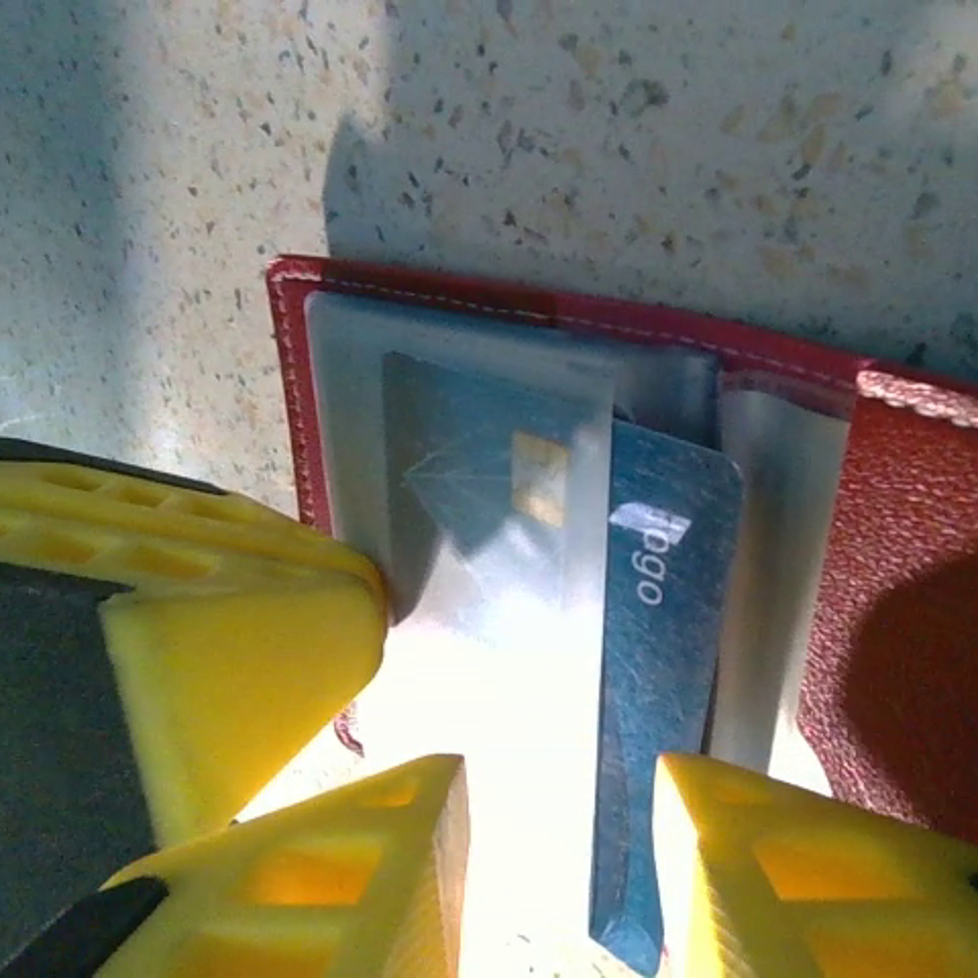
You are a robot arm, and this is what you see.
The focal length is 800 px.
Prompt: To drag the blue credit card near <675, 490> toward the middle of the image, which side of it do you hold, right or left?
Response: left

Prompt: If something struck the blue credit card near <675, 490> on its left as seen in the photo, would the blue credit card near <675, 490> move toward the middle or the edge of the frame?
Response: the edge

